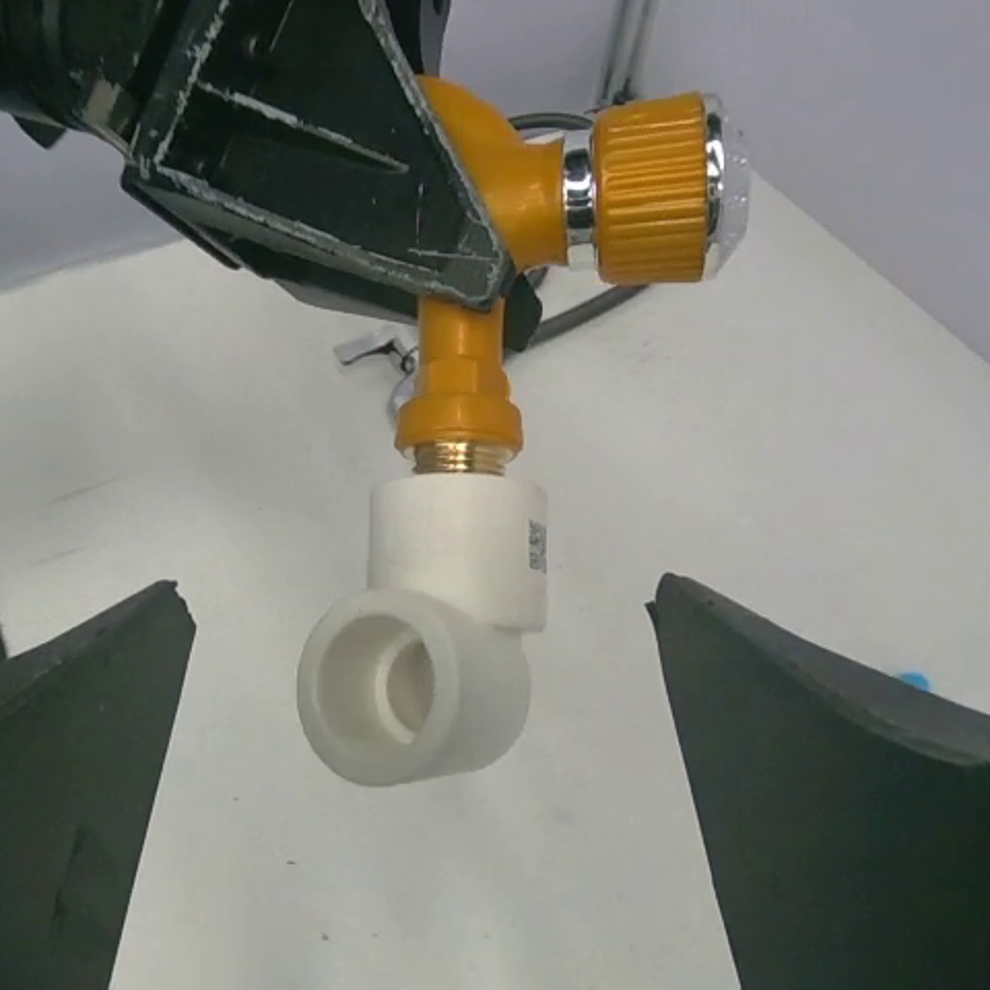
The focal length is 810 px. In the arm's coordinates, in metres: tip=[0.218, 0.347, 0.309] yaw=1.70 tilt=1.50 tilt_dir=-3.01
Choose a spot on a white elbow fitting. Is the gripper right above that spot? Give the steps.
White elbow fitting: at (415, 685)
Spot straight below the gripper: (421, 600)
Gap right in the picture: about -0.001 m
Gap up in the picture: about -0.012 m
Picture right, in the arm's axes = (cos(yaw), sin(yaw)) = (cos(1.70), sin(1.70)) = (-0.129, 0.992)
Picture up, in the arm's axes = (-sin(yaw), cos(yaw)) = (-0.992, -0.129)
Move = gap right * picture right + gap up * picture up = -0.001 * (-0.129, 0.992) + (-0.012) * (-0.992, -0.129) = (0.012, 0.001) m
Target = tip + move = (0.218, 0.347) + (0.012, 0.001) = (0.230, 0.348) m
Length of the move = sqrt(0.012^2 + 0.001^2) = 0.012 m
Lined up (within 0.02 m)? 0.012 < 0.02, so yes
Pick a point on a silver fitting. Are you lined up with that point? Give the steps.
Silver fitting: at (580, 176)
Spot straight below the gripper: (421, 600)
Gap right in the picture: about 0.030 m
Gap up in the picture: about 0.076 m
Picture right, in the arm's axes = (cos(yaw), sin(yaw)) = (cos(1.70), sin(1.70)) = (-0.129, 0.992)
Picture up, in the arm's axes = (-sin(yaw), cos(yaw)) = (-0.992, -0.129)
Move = gap right * picture right + gap up * picture up = 0.030 * (-0.129, 0.992) + 0.076 * (-0.992, -0.129) = (-0.079, 0.020) m
Target = tip + move = (0.218, 0.347) + (-0.079, 0.020) = (0.139, 0.367) m
Length of the move = sqrt((-0.079)^2 + 0.020^2) = 0.081 m
Lined up (within 0.02 m)? 0.081 >= 0.02, so no
